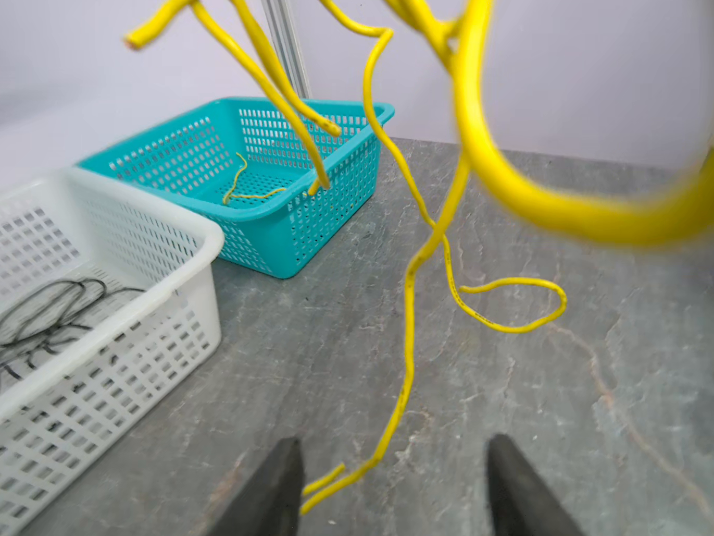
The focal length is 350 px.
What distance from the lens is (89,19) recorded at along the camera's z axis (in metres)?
0.492

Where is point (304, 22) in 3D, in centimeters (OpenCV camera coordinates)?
(-9.7, -44.1, 67.6)

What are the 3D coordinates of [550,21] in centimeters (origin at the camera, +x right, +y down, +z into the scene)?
(26.6, -31.6, 45.1)

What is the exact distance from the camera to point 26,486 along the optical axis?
23.8cm

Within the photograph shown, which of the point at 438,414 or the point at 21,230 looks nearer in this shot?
the point at 438,414

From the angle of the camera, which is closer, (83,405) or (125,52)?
(83,405)

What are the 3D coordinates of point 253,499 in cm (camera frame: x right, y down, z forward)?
(-2.0, 4.3, 7.4)

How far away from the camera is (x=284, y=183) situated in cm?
57.0

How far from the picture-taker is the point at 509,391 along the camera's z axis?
0.834 ft

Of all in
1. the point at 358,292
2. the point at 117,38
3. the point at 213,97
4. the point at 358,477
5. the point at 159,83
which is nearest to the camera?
the point at 358,477

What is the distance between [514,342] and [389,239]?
184 mm

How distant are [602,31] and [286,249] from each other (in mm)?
481

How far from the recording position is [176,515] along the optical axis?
246 mm

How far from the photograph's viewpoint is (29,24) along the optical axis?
0.452 meters

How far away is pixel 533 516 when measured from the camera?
0.066 m

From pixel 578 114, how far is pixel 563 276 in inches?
12.29

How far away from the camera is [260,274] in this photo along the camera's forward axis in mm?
412

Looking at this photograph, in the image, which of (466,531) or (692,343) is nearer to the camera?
(466,531)

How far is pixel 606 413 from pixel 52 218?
0.599m

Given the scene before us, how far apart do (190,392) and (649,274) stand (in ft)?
1.382

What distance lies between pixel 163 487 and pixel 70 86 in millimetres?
496

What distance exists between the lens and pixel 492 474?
0.291ft

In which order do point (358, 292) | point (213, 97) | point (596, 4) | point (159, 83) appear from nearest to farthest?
1. point (358, 292)
2. point (596, 4)
3. point (159, 83)
4. point (213, 97)
